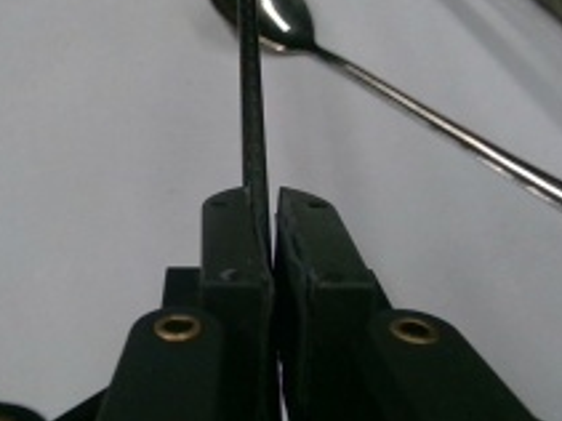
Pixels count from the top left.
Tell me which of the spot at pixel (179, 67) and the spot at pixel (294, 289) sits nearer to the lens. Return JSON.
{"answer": "spot at pixel (294, 289)"}
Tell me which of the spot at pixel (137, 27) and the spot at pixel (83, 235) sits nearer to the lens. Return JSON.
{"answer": "spot at pixel (83, 235)"}
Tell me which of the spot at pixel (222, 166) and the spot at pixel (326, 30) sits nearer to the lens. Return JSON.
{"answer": "spot at pixel (222, 166)"}
